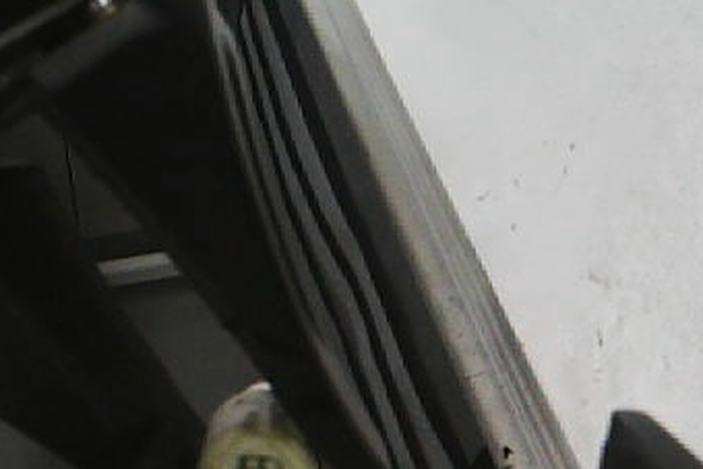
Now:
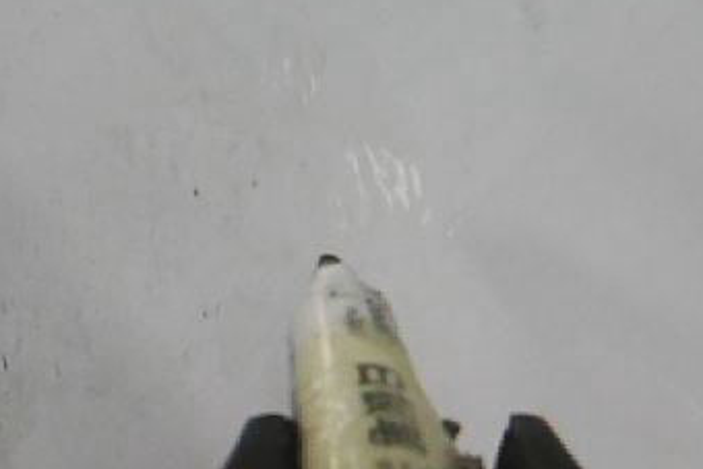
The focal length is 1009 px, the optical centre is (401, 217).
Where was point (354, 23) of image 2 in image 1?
out of view
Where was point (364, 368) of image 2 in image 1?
moved
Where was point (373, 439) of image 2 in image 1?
moved
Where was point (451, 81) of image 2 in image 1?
out of view
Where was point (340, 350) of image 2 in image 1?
moved
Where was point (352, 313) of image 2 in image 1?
moved
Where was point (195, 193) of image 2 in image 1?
out of view
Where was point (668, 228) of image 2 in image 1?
out of view
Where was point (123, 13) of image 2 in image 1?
out of view
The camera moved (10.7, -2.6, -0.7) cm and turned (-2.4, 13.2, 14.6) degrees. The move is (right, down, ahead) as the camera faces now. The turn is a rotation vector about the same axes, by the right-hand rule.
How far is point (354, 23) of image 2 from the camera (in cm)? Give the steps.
Match in image 1: out of view, so can't triangulate
Depth ≈ 25.8 cm
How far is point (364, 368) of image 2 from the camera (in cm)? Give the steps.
Match in image 1: it moved, so can't triangulate
Depth ≈ 10.5 cm
